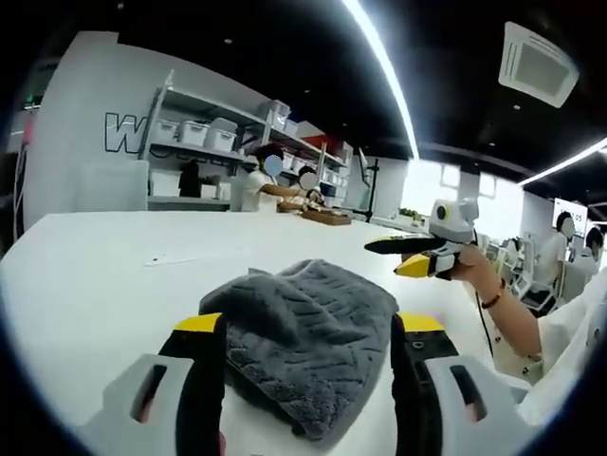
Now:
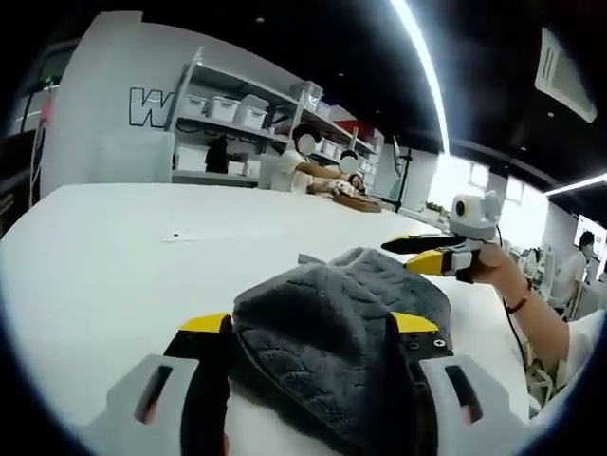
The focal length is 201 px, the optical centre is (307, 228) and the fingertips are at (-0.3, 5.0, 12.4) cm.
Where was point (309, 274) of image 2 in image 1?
[249, 280]
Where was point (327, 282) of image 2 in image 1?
[262, 286]
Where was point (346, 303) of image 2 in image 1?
[279, 302]
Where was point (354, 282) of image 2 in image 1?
[291, 287]
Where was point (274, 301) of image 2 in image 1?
[223, 302]
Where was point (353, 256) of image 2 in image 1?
[300, 267]
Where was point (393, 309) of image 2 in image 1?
[329, 308]
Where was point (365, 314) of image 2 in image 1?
[297, 310]
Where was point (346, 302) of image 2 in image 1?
[279, 301]
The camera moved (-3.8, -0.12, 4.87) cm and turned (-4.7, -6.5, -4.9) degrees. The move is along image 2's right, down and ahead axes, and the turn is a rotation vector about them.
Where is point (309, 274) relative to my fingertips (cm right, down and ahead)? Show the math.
In image 1: (249, 280)
Lens distortion: too large to triangulate
Depth ≈ 13.4 cm
Right of the camera = (x - centre x) * depth / focal length = (309 - 307) * 13.4 / 201 = 0.1 cm
Down from the camera = (y - centre y) * depth / focal length = (274 - 228) * 13.4 / 201 = 3.1 cm
From the fingertips = (right, down, depth) - fingertips = (0.1, 3.1, 13.4) - (-0.3, 5.0, 12.4) = (0.4, -1.9, 1.0) cm
Between the fingers? no
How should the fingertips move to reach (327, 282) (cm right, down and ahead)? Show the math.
In image 1: (262, 286)
Lens distortion: small
Without the rotation = (262, 286) rotated by (4.7, 6.5, 4.9) degrees = (282, 265)
Shift in x = 282 - 327 = -45 px
Pixels from centre = 282 - 307 = -25 px
Depth = (focal length * move right - pixels from centre * move ahead) / shift = (201 * (-3.8) - (-25) * 4.87) / (-45) = (-763.8 - (-121.75)) / (-45) = -642.05 / (-45) = 14.3 cm
Right of the camera ≈ 1.5 cm
Down from the camera ≈ 4.0 cm
From the fingertips = (right, down, depth) - fingertips = (1.5, 4.0, 14.3) - (-0.3, 5.0, 12.4) = (1.8, -1.0, 1.9) cm
Between the fingers? no
